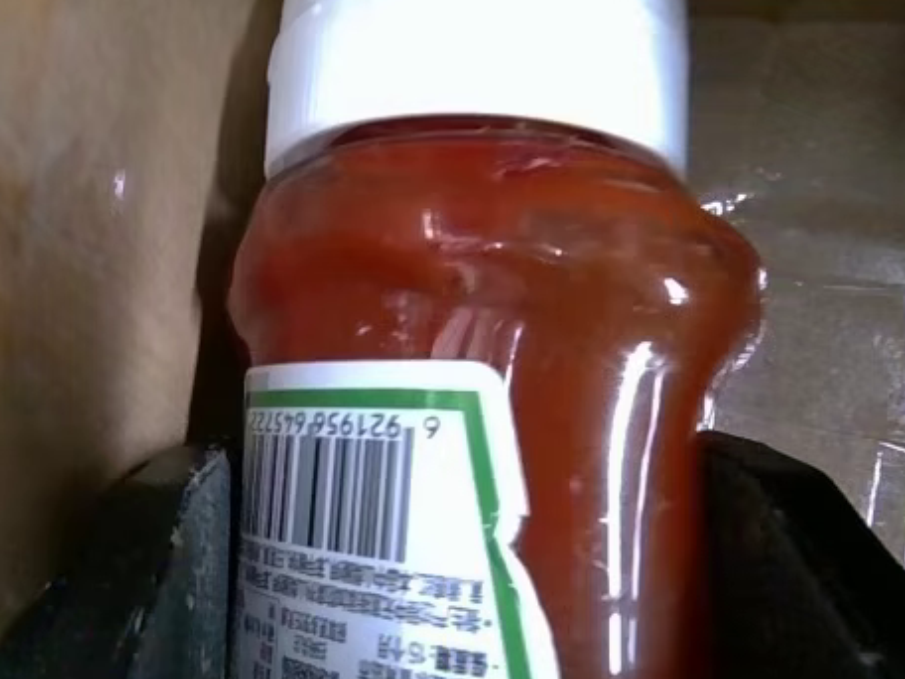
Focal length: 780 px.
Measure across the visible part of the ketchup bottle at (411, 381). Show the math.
Real size ≈ 4.7 cm
Edges: (248, 376), (704, 390)
Size in the image = √((704 − 248)² + (390 − 376)²) = 456 px
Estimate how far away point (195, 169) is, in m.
0.094
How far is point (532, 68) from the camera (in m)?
0.079
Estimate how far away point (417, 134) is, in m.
0.080
